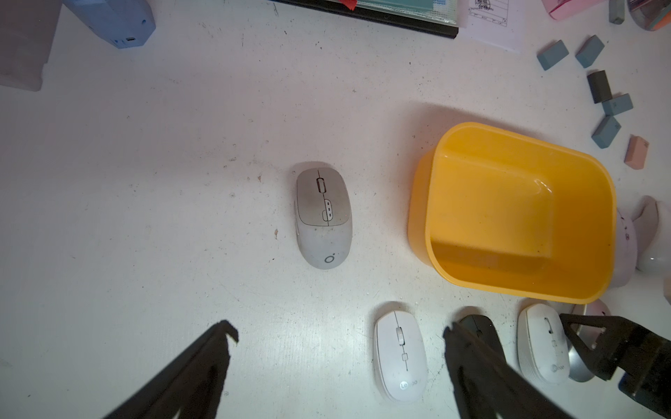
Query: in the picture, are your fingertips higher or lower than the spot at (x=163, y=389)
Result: higher
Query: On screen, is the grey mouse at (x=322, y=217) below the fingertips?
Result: no
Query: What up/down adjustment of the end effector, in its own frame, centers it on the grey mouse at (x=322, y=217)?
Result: down: 3.3cm
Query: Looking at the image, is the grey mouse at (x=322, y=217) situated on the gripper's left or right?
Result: left
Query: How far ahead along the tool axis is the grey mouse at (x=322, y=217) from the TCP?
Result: ~15.3cm
